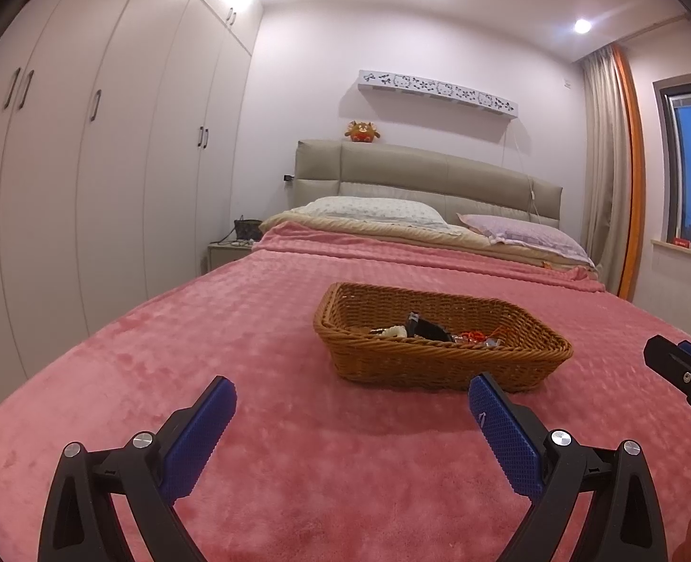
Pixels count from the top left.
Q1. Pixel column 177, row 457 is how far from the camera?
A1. 6.0 cm

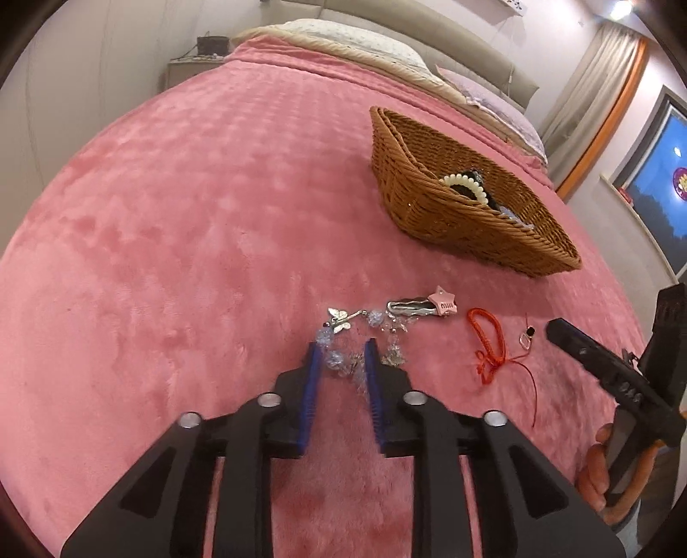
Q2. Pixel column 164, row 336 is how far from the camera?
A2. 10.4 cm

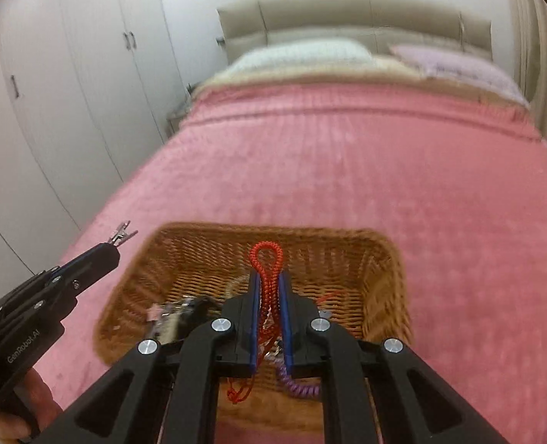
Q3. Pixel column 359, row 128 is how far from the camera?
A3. 56.8 cm

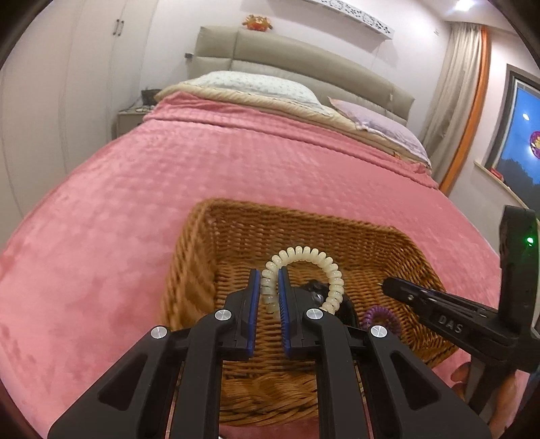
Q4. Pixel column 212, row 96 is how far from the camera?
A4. 78.3 cm

